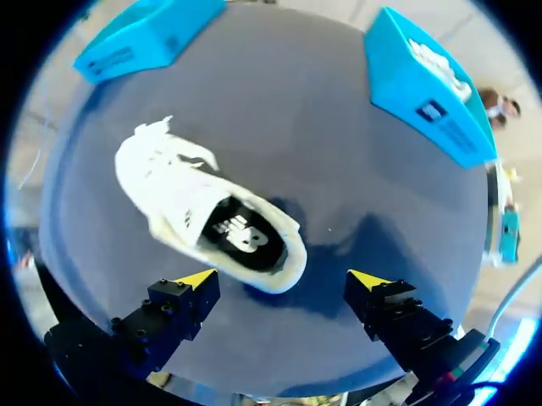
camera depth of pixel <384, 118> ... 11 in
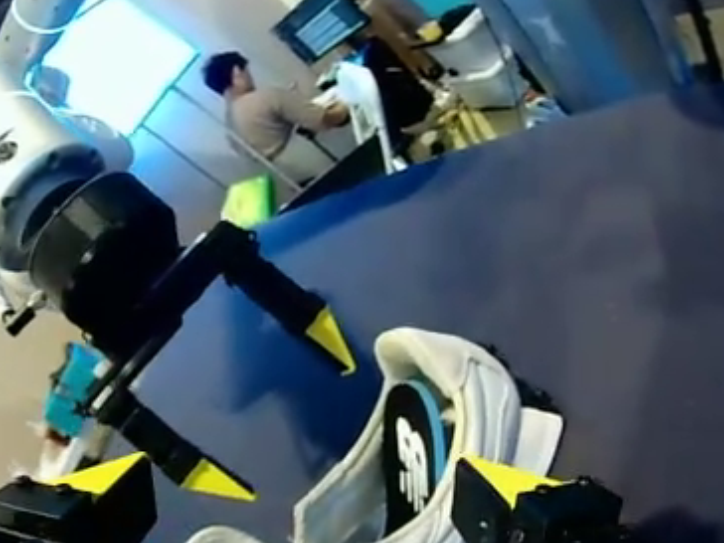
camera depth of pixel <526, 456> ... 8 in
